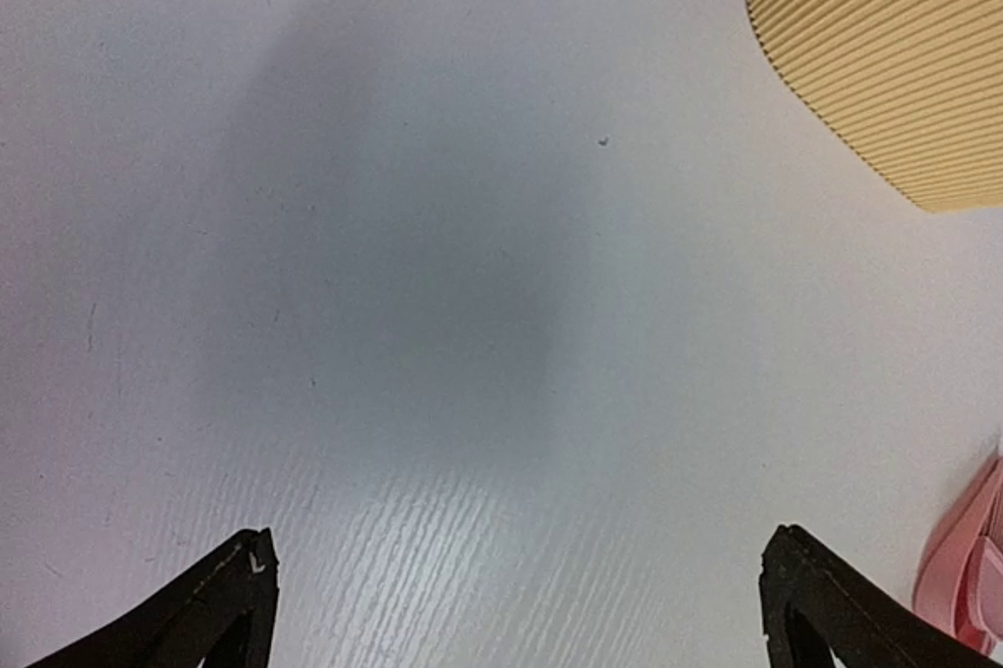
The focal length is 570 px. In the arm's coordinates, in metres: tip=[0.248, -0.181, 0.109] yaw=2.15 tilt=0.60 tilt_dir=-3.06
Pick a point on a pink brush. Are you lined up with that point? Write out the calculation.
Pink brush: at (973, 580)
Spot straight below the gripper: (425, 449)
Gap right in the picture ≈ 0.329 m
Gap up in the picture ≈ -0.129 m
Picture right, in the arm's axes = (cos(yaw), sin(yaw)) = (cos(2.15), sin(2.15)) = (-0.547, 0.837)
Picture up, in the arm's axes = (-sin(yaw), cos(yaw)) = (-0.837, -0.547)
Move = gap right * picture right + gap up * picture up = 0.329 * (-0.547, 0.837) + (-0.129) * (-0.837, -0.547) = (-0.072, 0.346) m
Goal = tip + move = (0.248, -0.181) + (-0.072, 0.346) = (0.176, 0.165) m
Length of the move = sqrt((-0.072)^2 + 0.346^2) = 0.353 m
Lined up (within 0.02 m)? 0.353 >= 0.02, so no
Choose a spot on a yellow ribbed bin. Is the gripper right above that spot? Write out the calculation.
Yellow ribbed bin: at (910, 10)
Spot straight below the gripper: (425, 449)
Gap right in the picture ≈ 0.161 m
Gap up in the picture ≈ 0.161 m
Picture right, in the arm's axes = (cos(yaw), sin(yaw)) = (cos(2.15), sin(2.15)) = (-0.547, 0.837)
Picture up, in the arm's axes = (-sin(yaw), cos(yaw)) = (-0.837, -0.547)
Move = gap right * picture right + gap up * picture up = 0.161 * (-0.547, 0.837) + 0.161 * (-0.837, -0.547) = (-0.223, 0.047) m
Goal = tip + move = (0.248, -0.181) + (-0.223, 0.047) = (0.025, -0.134) m
Length of the move = sqrt((-0.223)^2 + 0.047^2) = 0.228 m
Lined up (within 0.02 m)? 0.228 >= 0.02, so no
